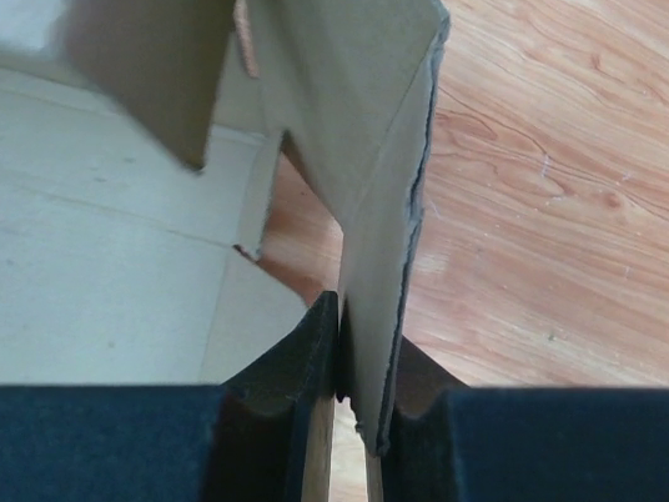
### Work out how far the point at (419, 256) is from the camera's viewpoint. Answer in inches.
about 11 inches

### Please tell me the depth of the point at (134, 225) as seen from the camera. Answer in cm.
about 27 centimetres

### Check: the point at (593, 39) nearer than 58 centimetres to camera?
yes

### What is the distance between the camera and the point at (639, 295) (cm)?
about 28 centimetres

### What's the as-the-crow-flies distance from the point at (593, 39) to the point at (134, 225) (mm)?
about 288 millimetres

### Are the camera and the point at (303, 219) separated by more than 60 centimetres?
no

